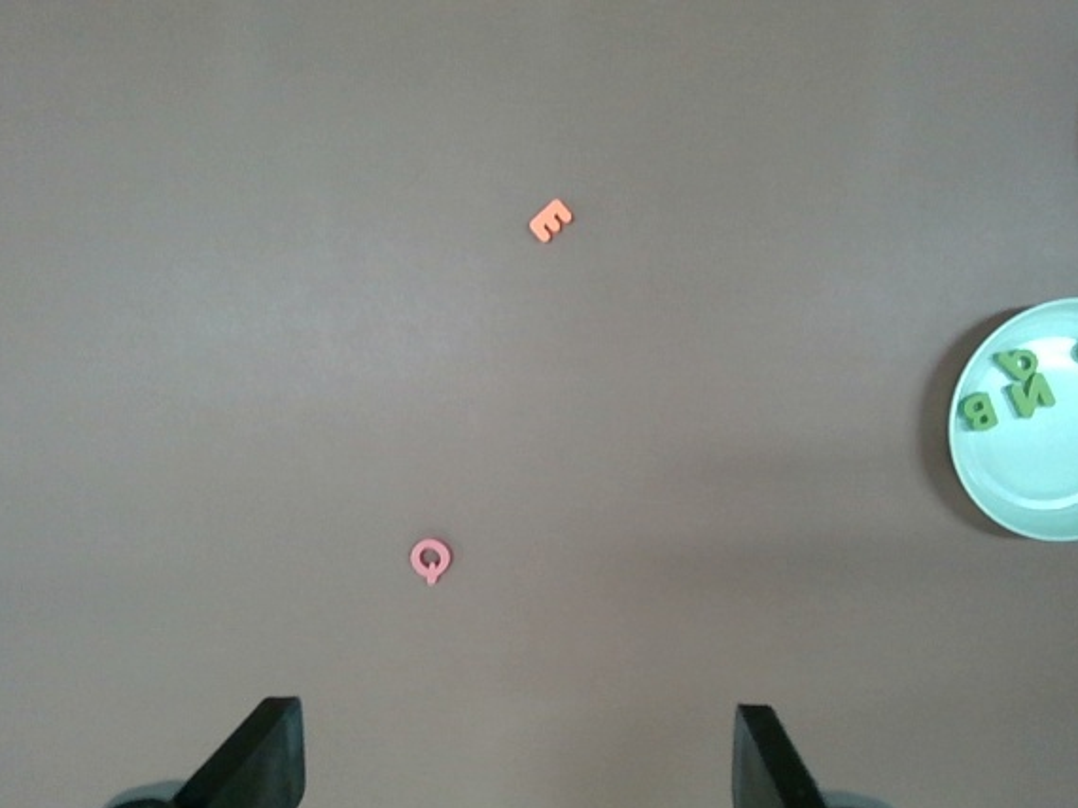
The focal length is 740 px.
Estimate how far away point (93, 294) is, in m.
0.606
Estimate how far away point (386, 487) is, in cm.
62.5
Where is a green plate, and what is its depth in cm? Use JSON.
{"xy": [1058, 426], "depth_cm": 61.4}
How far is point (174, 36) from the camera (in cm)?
58.4
